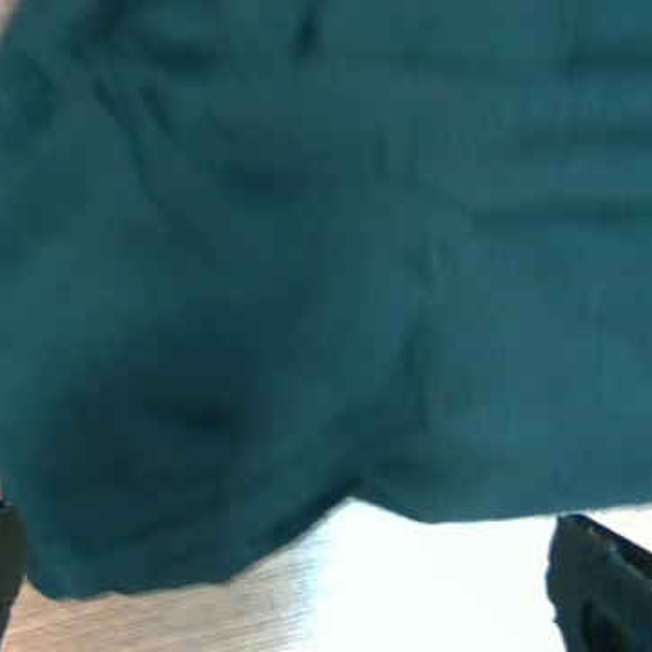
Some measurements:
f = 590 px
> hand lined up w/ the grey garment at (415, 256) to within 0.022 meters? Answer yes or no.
no
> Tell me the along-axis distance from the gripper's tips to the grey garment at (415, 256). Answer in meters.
0.15 meters
